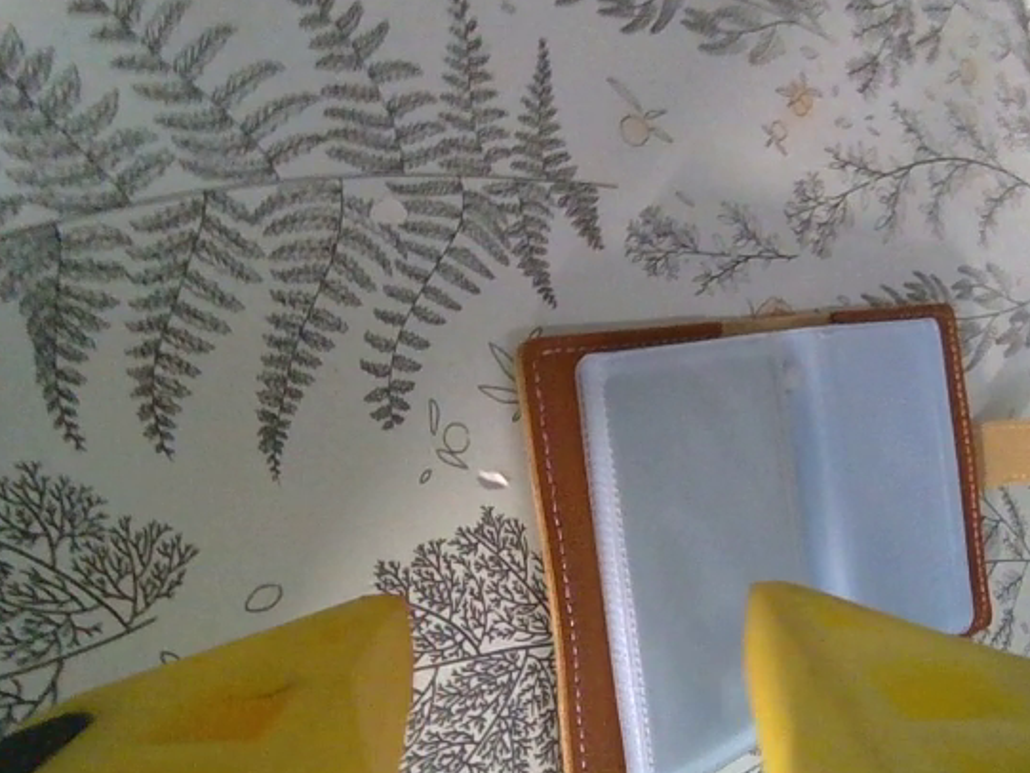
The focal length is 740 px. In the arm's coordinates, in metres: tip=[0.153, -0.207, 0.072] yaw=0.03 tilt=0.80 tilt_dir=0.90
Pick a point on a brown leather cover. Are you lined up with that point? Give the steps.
Brown leather cover: at (593, 760)
Spot straight below the gripper: (407, 567)
Offset right in the image ≈ 0.038 m
Offset up in the image ≈ -0.042 m
Image right, in the arm's axes = (cos(yaw), sin(yaw)) = (cos(0.03), sin(0.03)) = (1.000, 0.030)
Image up, in the arm's axes = (-sin(yaw), cos(yaw)) = (-0.030, 1.000)
Move = offset right · image right + offset up · image up = 0.038 · (1.000, 0.030) + (-0.042) · (-0.030, 1.000) = (0.039, -0.041) m
Target = tip + move = (0.153, -0.207) + (0.039, -0.041) = (0.192, -0.248) m
Distance to move = √(0.039² + (-0.041)²) = 0.057 m
Lined up (within 0.02 m)? 0.057 ≥ 0.02, so no
